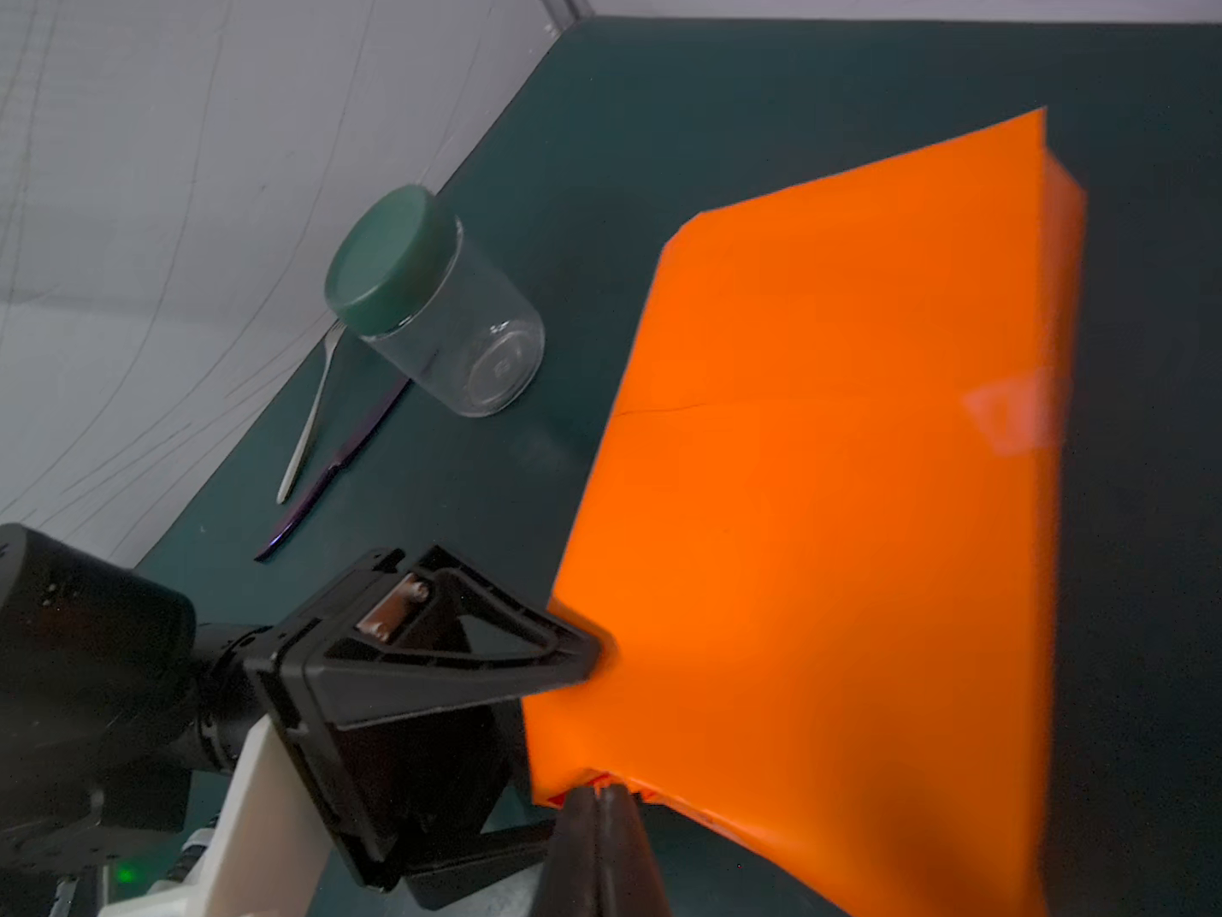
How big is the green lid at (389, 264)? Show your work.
Real span ~ 7.9 cm
Endpoints: (344, 322), (440, 201)
Span in pixels = sqrt((440 - 344)**2 + (322 - 201)**2) = 154 px
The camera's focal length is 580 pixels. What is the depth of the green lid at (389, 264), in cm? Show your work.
Depth = focal length * real span / span in pixels = 580 * 7.9 / 154 = 29.8 cm
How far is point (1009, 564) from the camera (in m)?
0.135
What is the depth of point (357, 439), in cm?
46.2
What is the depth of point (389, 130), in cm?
56.1
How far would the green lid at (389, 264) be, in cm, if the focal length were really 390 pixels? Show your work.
Depth = focal length * real span / span in pixels = 390 * 7.9 / 154 = 20.0 cm
